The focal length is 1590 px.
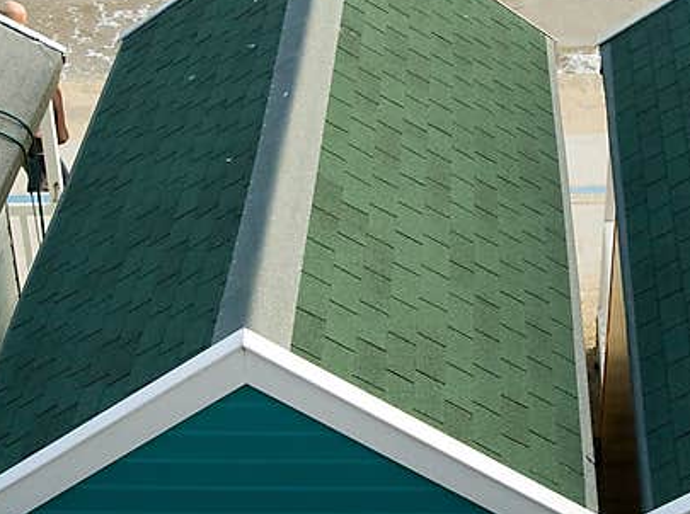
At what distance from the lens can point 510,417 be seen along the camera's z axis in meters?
8.54

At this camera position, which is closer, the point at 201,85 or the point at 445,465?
the point at 445,465

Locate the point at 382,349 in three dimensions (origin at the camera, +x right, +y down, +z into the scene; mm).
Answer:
(198, 487, 8327)

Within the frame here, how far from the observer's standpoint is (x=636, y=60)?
39.6ft

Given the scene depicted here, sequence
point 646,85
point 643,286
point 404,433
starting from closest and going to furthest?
point 404,433 < point 643,286 < point 646,85

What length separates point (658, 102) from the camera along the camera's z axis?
1133 centimetres

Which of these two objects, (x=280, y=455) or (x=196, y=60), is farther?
(x=196, y=60)

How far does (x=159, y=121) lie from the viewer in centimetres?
1123

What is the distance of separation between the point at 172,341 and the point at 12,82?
4740 mm

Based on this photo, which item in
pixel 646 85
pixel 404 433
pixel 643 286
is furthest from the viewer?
pixel 646 85

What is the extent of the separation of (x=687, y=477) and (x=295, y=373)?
2.24 metres

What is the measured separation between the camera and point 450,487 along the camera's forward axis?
26.5 ft

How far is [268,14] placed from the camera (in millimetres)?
11347

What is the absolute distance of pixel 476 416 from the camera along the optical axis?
837 centimetres

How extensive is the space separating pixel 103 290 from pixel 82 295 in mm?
213

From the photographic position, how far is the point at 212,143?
10.2m

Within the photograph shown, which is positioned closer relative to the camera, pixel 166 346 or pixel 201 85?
pixel 166 346

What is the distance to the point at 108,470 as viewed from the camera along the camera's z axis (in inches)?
323

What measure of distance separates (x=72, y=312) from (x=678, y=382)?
11.9 ft

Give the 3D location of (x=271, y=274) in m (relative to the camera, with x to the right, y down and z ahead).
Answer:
(-0.38, 0.09, 8.25)

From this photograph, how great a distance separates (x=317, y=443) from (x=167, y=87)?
14.6 feet

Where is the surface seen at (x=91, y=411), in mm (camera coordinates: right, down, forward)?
(-1307, 796, 8320)

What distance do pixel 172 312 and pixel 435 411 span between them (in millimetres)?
1528
